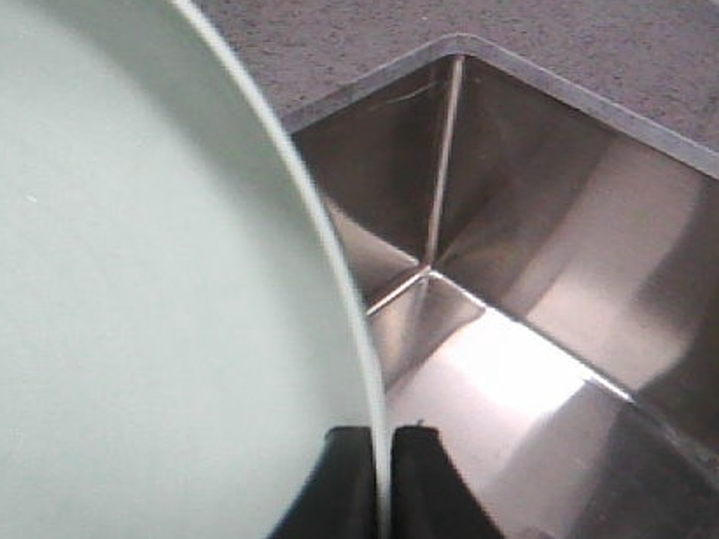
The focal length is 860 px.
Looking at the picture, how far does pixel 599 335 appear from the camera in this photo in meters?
0.603

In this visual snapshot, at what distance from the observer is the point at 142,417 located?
0.474ft

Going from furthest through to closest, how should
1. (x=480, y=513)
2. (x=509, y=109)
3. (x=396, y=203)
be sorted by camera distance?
(x=396, y=203)
(x=509, y=109)
(x=480, y=513)

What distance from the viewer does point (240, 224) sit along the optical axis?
0.136 meters

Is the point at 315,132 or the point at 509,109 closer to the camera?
the point at 315,132

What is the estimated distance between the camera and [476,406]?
1.960ft

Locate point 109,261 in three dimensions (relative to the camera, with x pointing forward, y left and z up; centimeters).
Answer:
(14.3, 4.1, 0.1)

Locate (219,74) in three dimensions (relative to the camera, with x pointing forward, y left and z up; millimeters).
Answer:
(123, 20, 28)

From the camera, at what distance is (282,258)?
134 mm

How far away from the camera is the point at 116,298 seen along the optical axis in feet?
0.472

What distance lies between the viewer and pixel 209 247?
13.8cm

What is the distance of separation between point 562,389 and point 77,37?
0.523 metres

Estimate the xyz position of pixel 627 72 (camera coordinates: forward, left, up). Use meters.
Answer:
(0.546, -0.170, 0.126)

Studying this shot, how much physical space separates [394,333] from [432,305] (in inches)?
1.69

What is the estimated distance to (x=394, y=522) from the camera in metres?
0.100

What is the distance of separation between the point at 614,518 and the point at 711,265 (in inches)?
6.71

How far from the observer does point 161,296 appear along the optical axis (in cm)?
14.1

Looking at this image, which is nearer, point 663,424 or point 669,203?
point 669,203

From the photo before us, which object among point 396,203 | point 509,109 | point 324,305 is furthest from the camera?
point 396,203

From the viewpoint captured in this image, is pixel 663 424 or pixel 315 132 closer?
pixel 315 132

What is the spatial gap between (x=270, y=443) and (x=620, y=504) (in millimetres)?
466

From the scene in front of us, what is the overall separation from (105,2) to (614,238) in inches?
18.46

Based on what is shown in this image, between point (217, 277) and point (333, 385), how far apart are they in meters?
0.026
